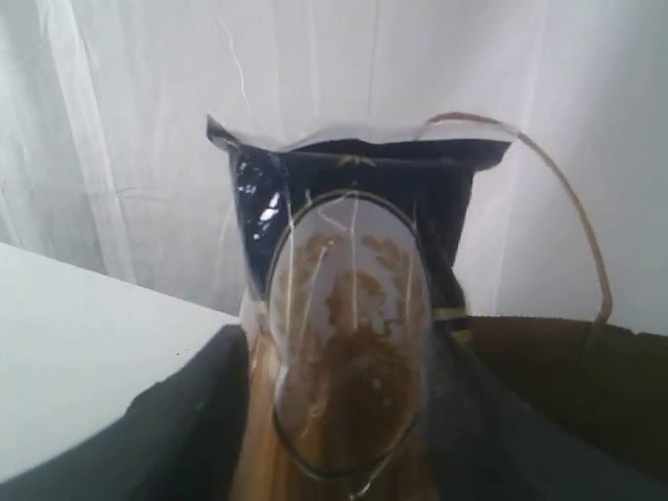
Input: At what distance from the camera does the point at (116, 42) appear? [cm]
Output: 62.7 centimeters
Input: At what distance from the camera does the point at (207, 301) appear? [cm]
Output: 75.8 centimeters
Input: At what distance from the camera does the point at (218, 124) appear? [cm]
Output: 61.2 centimeters
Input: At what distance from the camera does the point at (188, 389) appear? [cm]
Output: 8.7 centimeters
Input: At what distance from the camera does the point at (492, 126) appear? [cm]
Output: 47.7 centimeters
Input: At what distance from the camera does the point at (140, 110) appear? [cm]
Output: 65.8 centimeters
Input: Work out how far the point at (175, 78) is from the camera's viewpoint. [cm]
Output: 61.1 centimeters
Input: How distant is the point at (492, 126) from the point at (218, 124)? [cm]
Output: 31.5 centimeters
